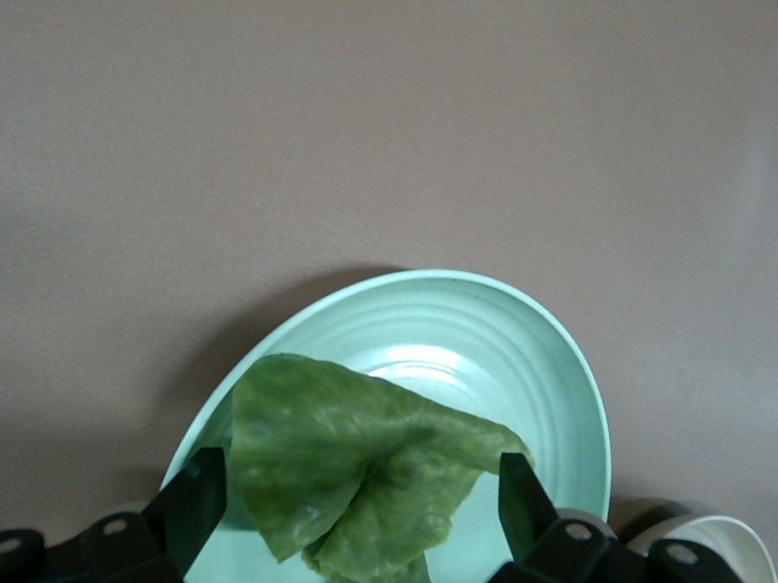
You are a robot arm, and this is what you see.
From the camera, how far is the folded leaf at (353, 469)?
Answer:
15.0 centimeters.
From the camera, how far is the plate at (547, 352)?
Answer:
21.3 centimeters.
How should I move — left/right, up/down — so the gripper aims at the plate at (547, 352)?
Answer:
Right: 8.0 centimeters; up: 3.2 centimeters.
How far must I translate sideways so my jaws align with the folded leaf at (353, 469)?
Answer:
Left: 0.2 centimeters.
